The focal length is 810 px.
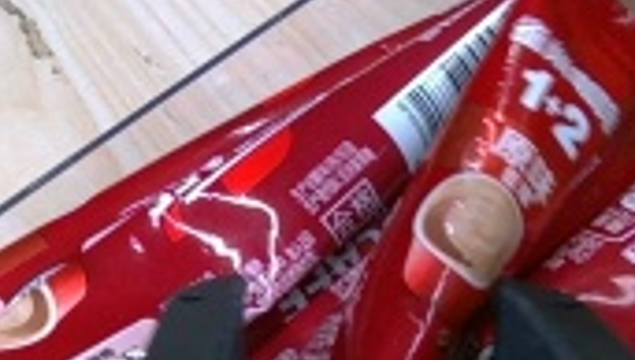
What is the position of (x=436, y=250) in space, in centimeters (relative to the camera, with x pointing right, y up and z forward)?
(1.6, -1.0, 11.0)

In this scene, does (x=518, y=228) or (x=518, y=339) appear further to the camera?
(x=518, y=228)

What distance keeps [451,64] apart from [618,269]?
0.128ft

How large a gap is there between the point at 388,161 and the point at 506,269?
0.023 m

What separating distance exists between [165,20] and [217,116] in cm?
4.0

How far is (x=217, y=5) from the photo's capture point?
244 mm

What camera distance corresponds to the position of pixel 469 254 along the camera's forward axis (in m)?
0.110

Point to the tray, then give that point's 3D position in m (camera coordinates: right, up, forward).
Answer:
[61,187], at (-0.065, -0.002, 0.204)

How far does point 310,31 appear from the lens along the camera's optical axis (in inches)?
9.38

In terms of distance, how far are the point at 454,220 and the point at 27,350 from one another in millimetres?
60

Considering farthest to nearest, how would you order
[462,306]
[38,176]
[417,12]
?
1. [417,12]
2. [38,176]
3. [462,306]

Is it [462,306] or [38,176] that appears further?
[38,176]

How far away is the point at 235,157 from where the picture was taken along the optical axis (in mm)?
124

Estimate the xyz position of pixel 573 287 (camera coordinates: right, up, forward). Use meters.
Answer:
(0.037, -0.016, 0.117)

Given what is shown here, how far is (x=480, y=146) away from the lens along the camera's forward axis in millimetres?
118

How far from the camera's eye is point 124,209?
0.121 metres

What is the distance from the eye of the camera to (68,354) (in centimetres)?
10.4

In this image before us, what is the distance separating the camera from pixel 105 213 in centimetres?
12.1
